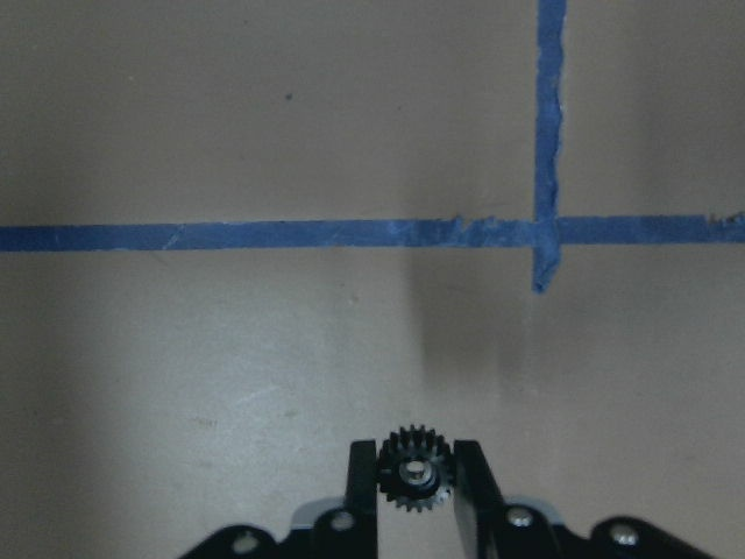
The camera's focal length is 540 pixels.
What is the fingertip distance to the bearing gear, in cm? 0.8 cm.
